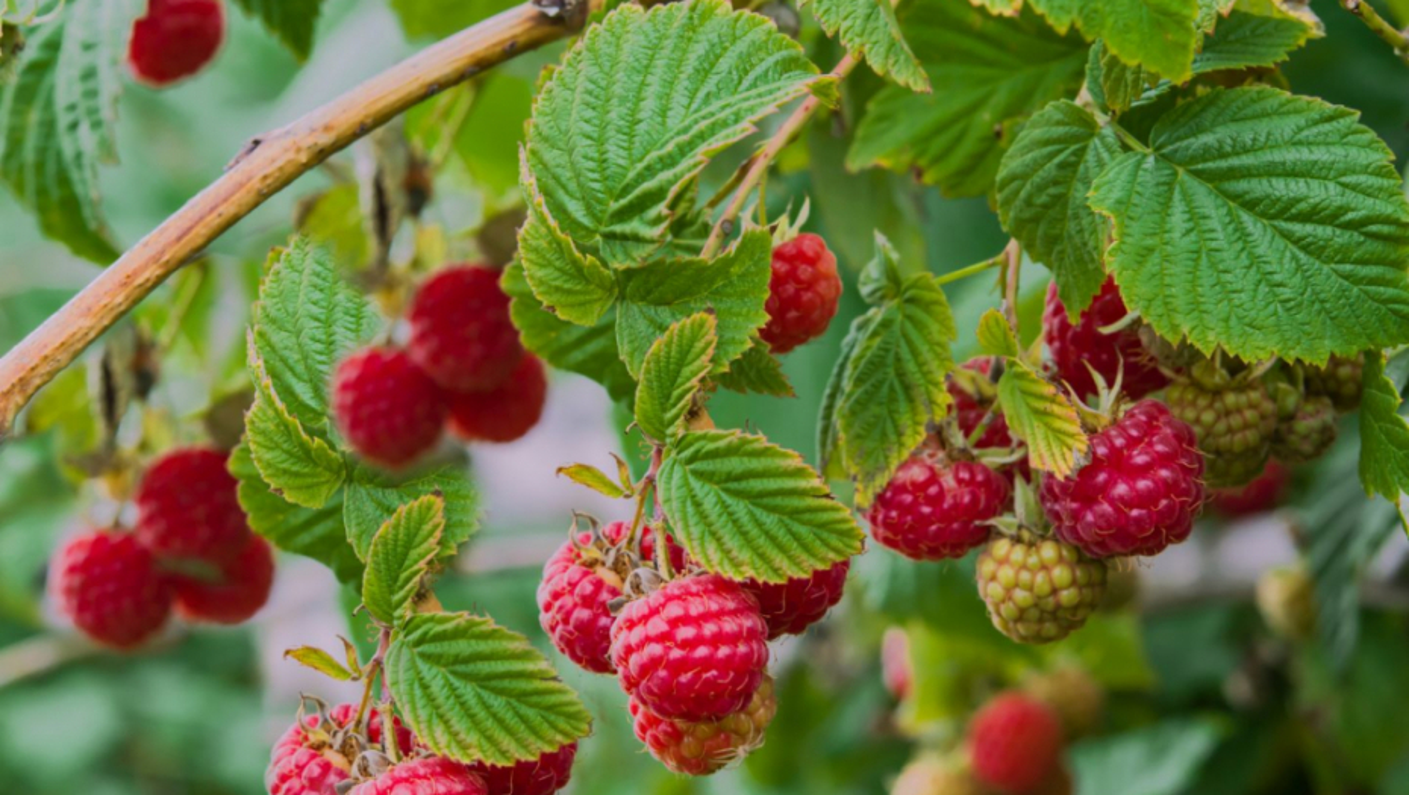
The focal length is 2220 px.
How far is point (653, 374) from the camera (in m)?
0.26
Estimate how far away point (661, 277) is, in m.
0.27
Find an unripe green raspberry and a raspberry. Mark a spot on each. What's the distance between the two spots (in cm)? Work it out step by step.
Unripe green raspberry: pixel (1038, 586), depth ≈ 29.2 cm
Raspberry: pixel (1130, 486), depth ≈ 28.1 cm
Gap in the image plane ≈ 1.7 cm
Depth gap = 29.2 - 28.1 = 1.1 cm
Total distance = sqrt(gap in the image plane^2 + depth gap^2) = sqrt(1.7^2 + 1.1^2) = 2.0 cm
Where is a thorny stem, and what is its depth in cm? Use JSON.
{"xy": [765, 161], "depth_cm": 28.7}
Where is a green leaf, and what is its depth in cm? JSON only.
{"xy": [890, 380], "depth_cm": 29.2}
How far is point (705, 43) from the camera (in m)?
0.27
